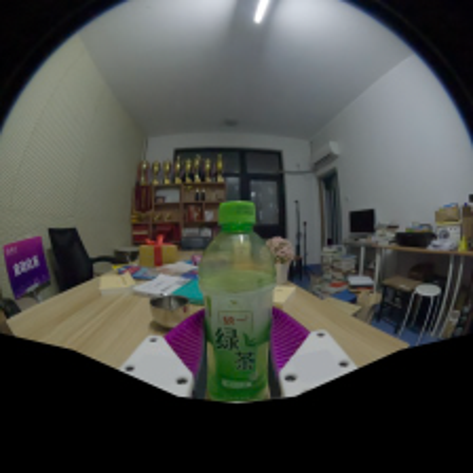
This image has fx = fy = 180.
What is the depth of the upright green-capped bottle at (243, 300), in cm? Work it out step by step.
Physical size: about 4.3 cm
Endpoints: (205, 300), (271, 300)
Size in the image = 271 - 205 = 66 px
Depth = focal length * physical size / size in the image = 180 * 4.3 / 66 = 11.7 cm
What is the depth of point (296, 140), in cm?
381.4
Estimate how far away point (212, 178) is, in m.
3.419
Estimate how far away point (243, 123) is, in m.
3.146
